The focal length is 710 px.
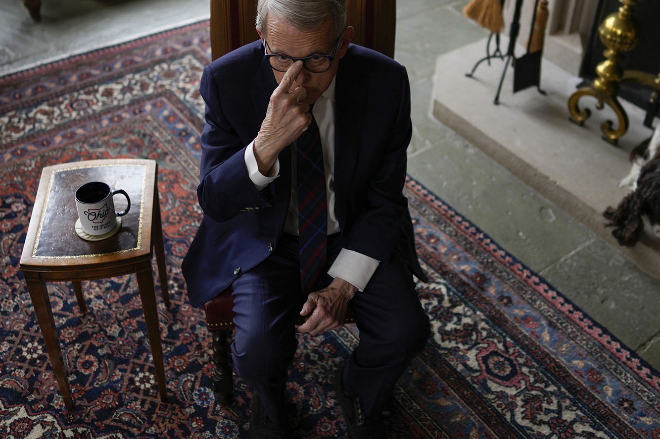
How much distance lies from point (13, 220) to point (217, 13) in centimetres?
124

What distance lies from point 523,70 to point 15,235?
2.10m

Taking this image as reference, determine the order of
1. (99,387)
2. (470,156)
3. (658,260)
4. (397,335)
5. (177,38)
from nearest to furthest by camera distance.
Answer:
(397,335) → (99,387) → (658,260) → (470,156) → (177,38)

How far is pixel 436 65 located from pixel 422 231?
1.10 m

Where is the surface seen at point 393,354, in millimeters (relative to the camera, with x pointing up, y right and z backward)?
(-327, 152, -1699)

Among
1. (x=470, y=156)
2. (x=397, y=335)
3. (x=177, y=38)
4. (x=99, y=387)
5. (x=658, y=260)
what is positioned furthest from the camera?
(x=177, y=38)

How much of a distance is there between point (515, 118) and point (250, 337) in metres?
1.78

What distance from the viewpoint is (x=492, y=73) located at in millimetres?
3230

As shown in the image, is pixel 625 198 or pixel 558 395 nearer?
pixel 558 395

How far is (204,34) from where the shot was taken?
142 inches

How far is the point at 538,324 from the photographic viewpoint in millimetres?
2273

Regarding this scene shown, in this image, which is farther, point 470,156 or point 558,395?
point 470,156

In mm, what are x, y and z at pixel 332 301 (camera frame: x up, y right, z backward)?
(-197, 6, -1687)

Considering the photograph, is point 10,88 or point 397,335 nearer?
point 397,335

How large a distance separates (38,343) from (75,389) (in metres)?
0.23

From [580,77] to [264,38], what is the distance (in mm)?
2100

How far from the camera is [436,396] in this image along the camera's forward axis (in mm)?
2052

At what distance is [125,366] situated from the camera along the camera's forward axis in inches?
82.6

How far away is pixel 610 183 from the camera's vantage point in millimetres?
2662

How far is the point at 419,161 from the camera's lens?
2.92 metres

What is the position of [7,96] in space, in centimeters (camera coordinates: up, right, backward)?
(55, -145, -316)

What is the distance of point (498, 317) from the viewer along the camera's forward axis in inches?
90.3

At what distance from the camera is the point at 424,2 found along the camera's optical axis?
3.96m
